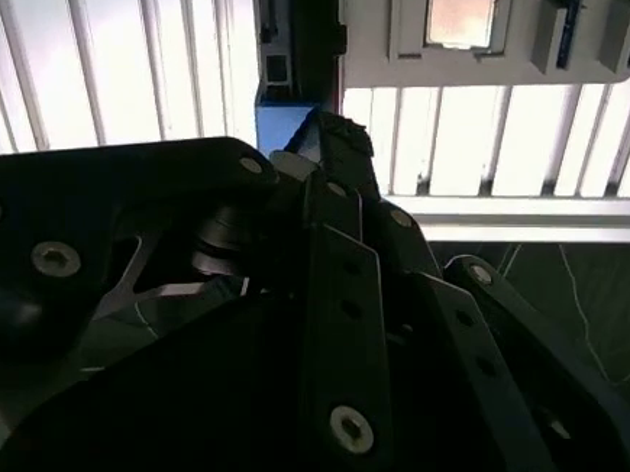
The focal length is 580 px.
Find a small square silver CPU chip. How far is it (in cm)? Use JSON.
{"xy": [459, 18], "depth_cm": 29.2}
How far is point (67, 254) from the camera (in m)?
0.073
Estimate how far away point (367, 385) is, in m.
0.071
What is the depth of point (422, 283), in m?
0.100
